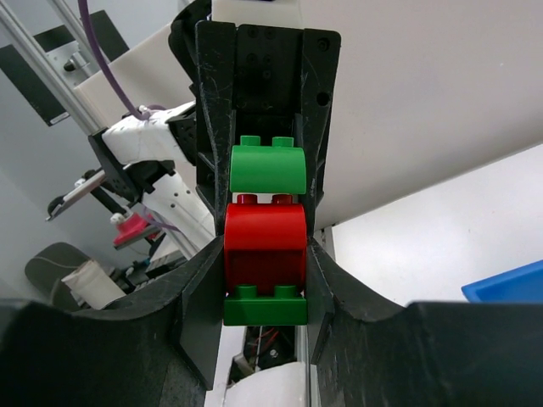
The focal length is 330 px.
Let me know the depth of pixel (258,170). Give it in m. 0.141 metres.
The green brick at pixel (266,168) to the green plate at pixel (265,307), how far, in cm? 5.6 centimetres.
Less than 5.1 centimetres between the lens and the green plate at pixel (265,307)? No.
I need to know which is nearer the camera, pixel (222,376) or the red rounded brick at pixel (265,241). The red rounded brick at pixel (265,241).
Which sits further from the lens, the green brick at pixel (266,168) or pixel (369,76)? Pixel (369,76).
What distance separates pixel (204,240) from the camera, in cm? 53.8 centimetres.
